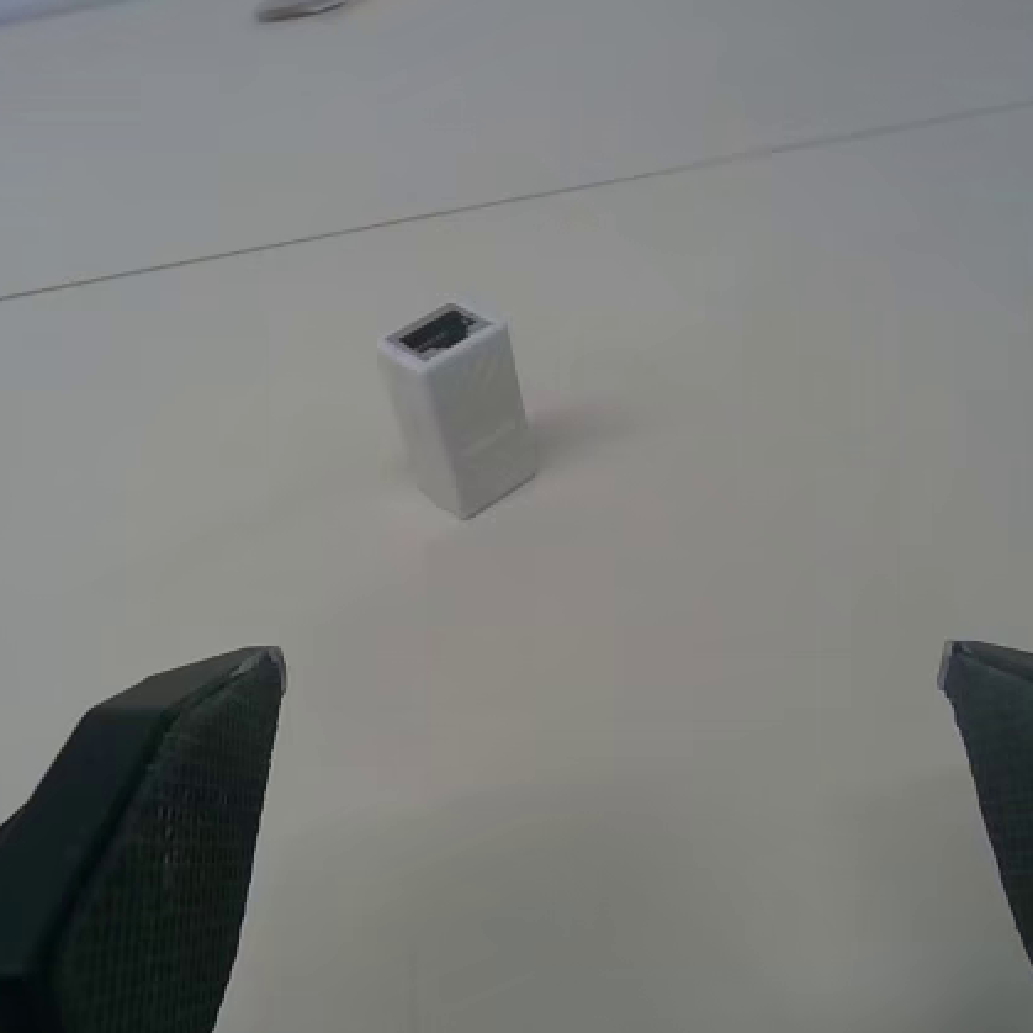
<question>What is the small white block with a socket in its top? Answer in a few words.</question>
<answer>An Ethernet cable coupler</answer>
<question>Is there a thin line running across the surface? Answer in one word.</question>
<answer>Yes</answer>
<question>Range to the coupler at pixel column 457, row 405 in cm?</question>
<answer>Roughly 18.3 centimeters.</answer>
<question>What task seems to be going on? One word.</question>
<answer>Grasping</answer>
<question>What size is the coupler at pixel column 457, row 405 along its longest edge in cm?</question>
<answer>Roughly 4.0 centimeters.</answer>
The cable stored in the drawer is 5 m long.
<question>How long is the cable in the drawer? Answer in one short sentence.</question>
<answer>The cable in the drawer is 5 m long.</answer>
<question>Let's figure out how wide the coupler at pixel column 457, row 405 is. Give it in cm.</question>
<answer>Roughly 2.5 centimeters.</answer>
